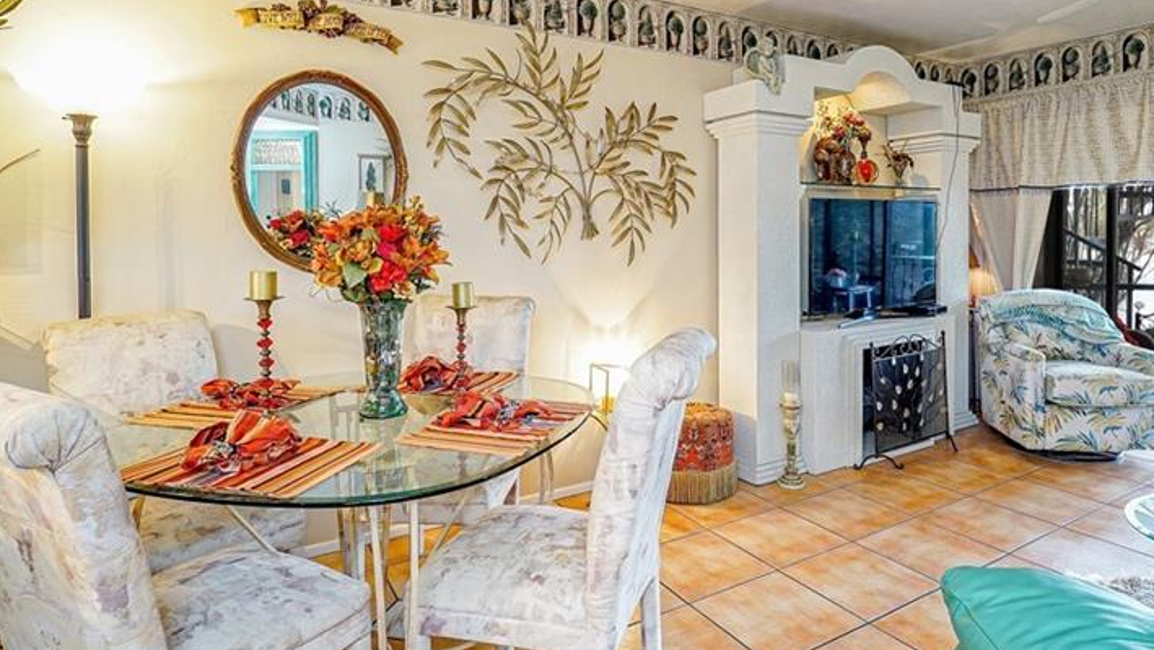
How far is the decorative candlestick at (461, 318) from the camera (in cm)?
200.0
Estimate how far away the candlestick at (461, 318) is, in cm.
200.0
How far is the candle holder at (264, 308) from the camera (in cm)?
177.5
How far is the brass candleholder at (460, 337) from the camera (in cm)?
200.0
